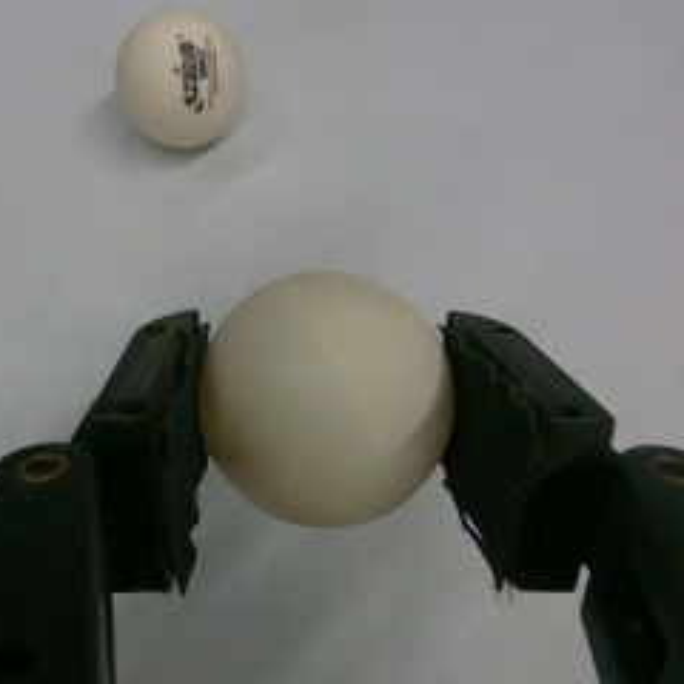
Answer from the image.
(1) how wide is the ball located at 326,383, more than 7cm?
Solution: No.
